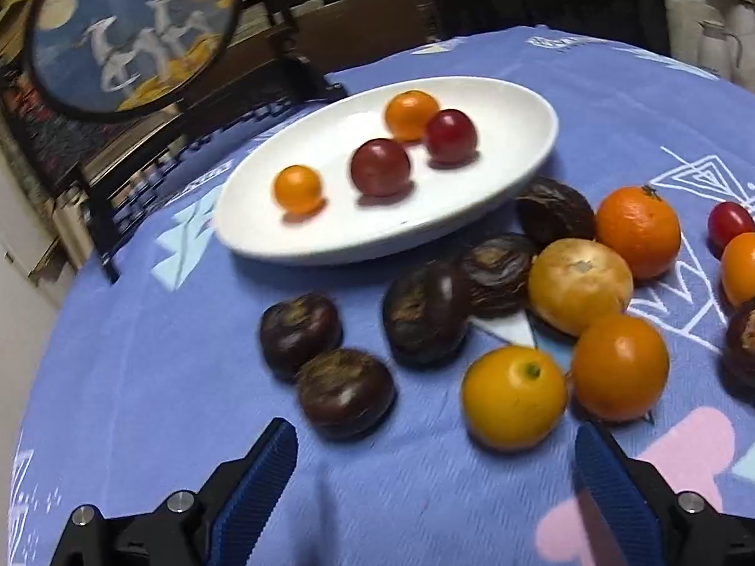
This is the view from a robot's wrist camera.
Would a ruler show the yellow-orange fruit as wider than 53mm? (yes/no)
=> No.
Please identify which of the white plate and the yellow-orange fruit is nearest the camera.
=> The yellow-orange fruit.
